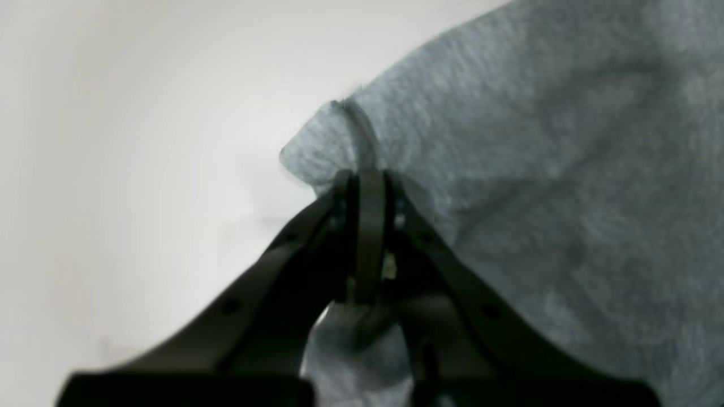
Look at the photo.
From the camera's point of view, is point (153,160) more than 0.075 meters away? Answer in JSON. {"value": true}
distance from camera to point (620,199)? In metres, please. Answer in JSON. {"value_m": 0.117}
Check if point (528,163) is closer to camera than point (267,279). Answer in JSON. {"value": false}
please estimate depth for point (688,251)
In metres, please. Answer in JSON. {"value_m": 0.115}
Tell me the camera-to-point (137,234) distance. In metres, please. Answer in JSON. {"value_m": 0.140}
